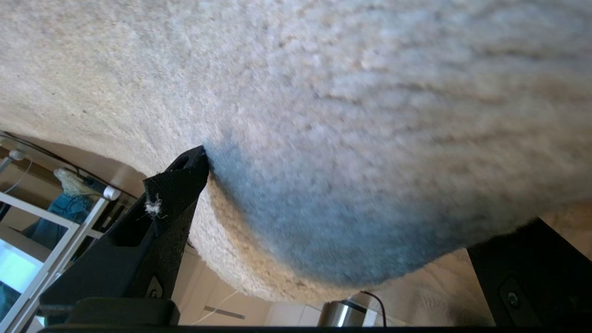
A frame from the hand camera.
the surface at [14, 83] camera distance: 28.5 cm.
